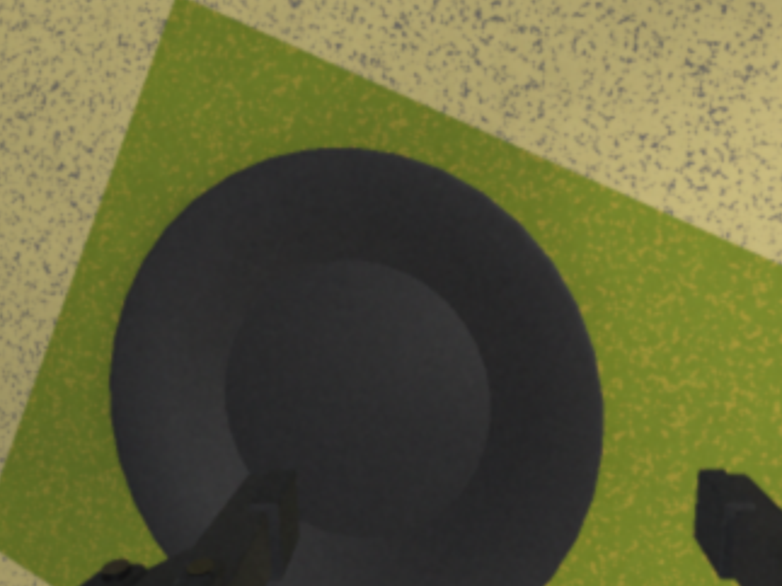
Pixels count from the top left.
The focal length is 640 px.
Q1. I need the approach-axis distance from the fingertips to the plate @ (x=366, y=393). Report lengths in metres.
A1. approximately 0.123 metres

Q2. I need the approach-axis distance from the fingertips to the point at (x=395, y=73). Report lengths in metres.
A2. approximately 0.144 metres

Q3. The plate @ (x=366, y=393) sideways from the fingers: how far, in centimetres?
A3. left 4.8 centimetres

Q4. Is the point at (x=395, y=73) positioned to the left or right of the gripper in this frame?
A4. left

